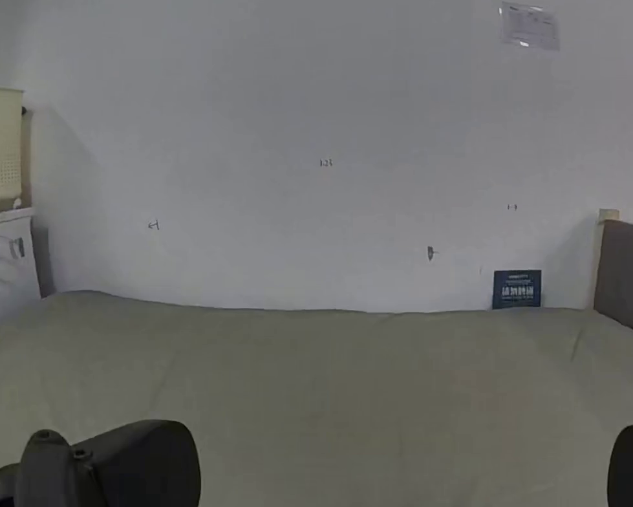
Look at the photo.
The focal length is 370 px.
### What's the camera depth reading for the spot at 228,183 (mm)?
1193

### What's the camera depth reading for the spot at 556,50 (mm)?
923

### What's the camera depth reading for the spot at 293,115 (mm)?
1118

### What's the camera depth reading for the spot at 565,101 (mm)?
955

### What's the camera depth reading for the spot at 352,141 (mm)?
1107

